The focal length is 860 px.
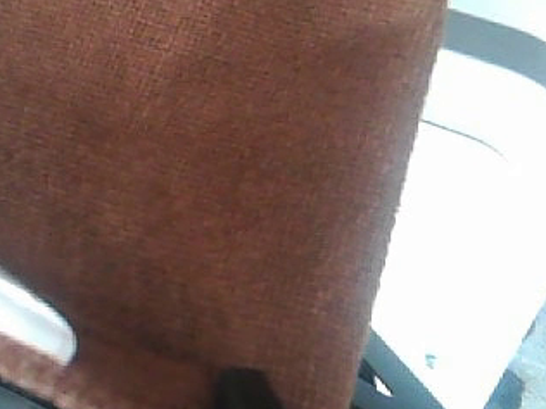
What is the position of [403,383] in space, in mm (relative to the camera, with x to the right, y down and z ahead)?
(48, 66, 323)

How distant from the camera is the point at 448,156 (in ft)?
1.378

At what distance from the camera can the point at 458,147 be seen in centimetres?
41.7

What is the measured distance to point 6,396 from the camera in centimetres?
38.6

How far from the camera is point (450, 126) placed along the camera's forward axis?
41.5 cm

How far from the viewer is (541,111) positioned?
0.417 m

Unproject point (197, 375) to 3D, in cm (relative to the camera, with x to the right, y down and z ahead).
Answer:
(-1.0, 2.3, 11.5)

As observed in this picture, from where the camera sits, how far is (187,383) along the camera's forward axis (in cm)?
11.1

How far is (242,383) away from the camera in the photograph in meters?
0.111

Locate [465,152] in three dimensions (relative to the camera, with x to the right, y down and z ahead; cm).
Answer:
(9.0, -2.4, 41.8)

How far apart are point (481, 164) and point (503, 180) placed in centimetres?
1.4

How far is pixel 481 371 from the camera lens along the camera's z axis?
502 millimetres

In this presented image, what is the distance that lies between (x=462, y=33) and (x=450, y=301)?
14.1 centimetres

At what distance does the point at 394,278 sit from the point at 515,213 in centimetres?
7.6

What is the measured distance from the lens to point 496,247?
446mm
